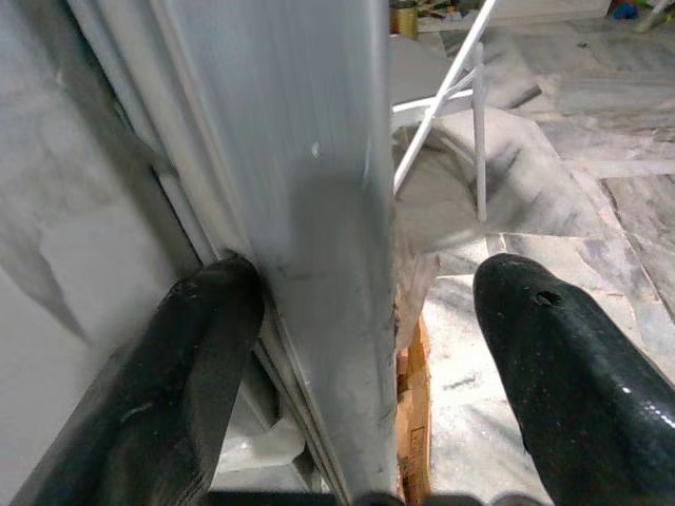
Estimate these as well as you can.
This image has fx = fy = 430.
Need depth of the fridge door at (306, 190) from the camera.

In camera coordinates, the fridge door at (306, 190) has a depth of 9.2 cm.

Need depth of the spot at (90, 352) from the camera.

In camera coordinates, the spot at (90, 352) has a depth of 9.0 cm.

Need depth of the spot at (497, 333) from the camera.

In camera coordinates, the spot at (497, 333) has a depth of 9.1 cm.

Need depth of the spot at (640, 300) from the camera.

In camera coordinates, the spot at (640, 300) has a depth of 92.8 cm.

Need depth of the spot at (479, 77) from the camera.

In camera coordinates, the spot at (479, 77) has a depth of 84.4 cm.

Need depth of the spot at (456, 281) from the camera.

In camera coordinates, the spot at (456, 281) has a depth of 97.9 cm.

